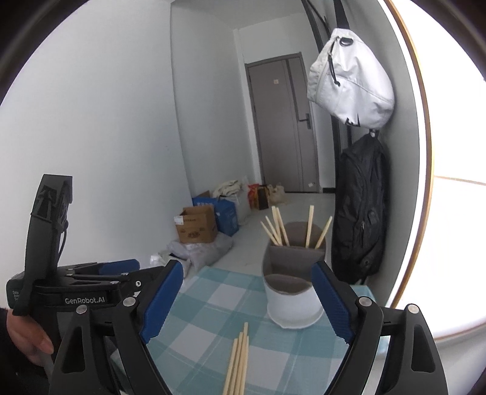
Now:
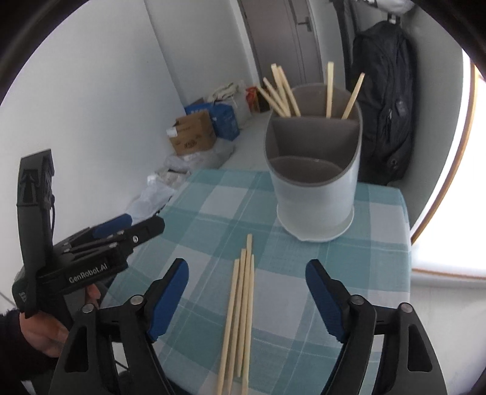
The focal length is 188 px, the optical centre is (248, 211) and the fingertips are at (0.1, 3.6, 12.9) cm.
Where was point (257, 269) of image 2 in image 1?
[250, 345]
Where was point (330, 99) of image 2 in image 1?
[309, 233]
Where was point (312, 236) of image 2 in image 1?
[291, 325]
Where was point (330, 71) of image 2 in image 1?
[311, 212]
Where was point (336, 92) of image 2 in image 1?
[313, 227]
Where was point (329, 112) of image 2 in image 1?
[307, 242]
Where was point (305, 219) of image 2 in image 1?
[286, 314]
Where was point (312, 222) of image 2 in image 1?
[291, 315]
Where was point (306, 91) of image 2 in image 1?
[294, 226]
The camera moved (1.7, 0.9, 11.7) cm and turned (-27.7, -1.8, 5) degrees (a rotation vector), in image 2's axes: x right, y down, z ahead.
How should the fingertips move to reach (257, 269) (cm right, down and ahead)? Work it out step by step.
In image 1: (250, 345)
Lens distortion: too large to triangulate
Depth ≈ 23.8 cm
Right of the camera ≈ 1.1 cm
Down from the camera ≈ 7.6 cm
From the fingertips = (right, down, depth) - fingertips = (1.1, 7.6, 23.8) - (0.1, 3.6, 12.9) = (1.0, 4.0, 10.9) cm
Would closing now pinch that exact spot? no
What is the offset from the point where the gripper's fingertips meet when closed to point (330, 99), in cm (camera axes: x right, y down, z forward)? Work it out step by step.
In image 1: (309, 233)
Lens distortion: too large to triangulate
Depth ≈ 17.9 cm
Right of the camera ≈ 9.8 cm
Down from the camera ≈ -13.4 cm
From the fingertips = (right, down, depth) - fingertips = (9.8, -13.4, 17.9) - (0.1, 3.6, 12.9) = (9.7, -17.0, 5.0) cm
Would closing now pinch that exact spot? no
